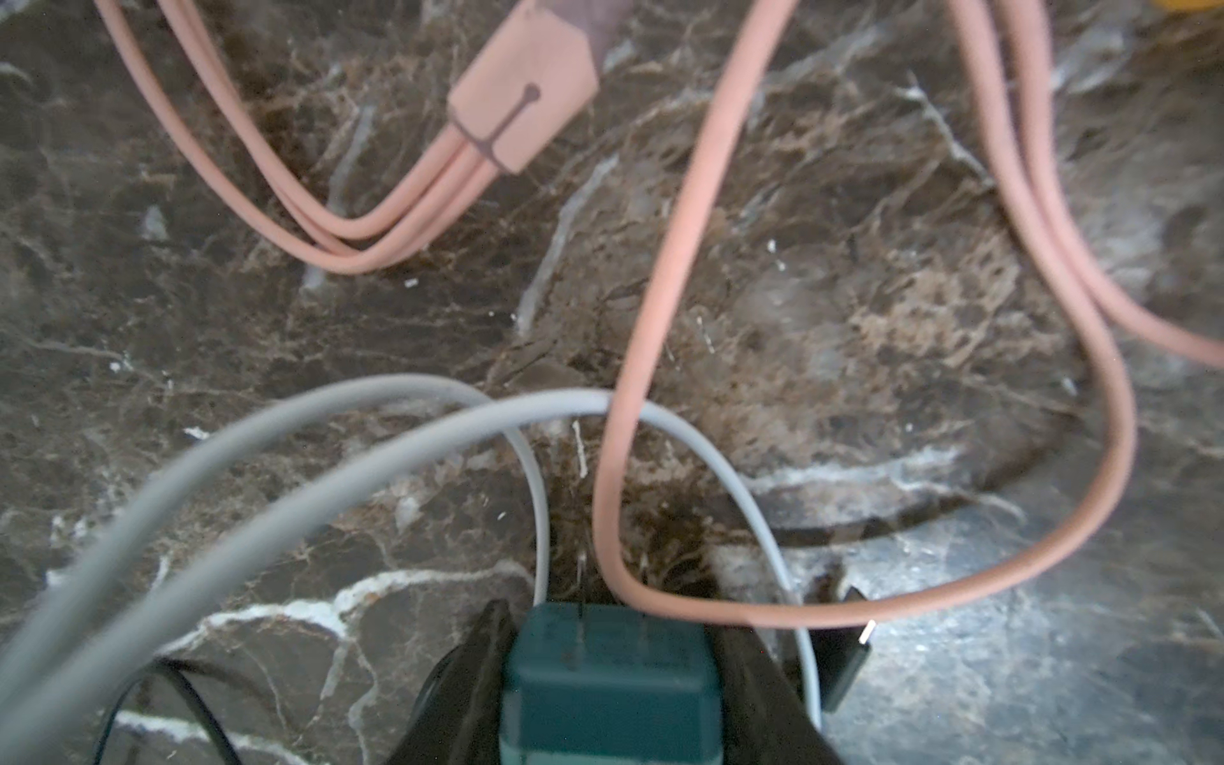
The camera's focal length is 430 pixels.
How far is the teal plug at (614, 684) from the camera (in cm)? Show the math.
Physical span ≈ 3.9 cm
Edges: (504, 684), (721, 684)
Span in the image = 721 - 504 = 217 px
Depth = focal length * physical span / span in the image = 430 * 3.9 / 217 = 7.7 cm
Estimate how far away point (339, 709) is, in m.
0.118
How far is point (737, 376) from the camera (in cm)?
9.2
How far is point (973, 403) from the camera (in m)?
0.086
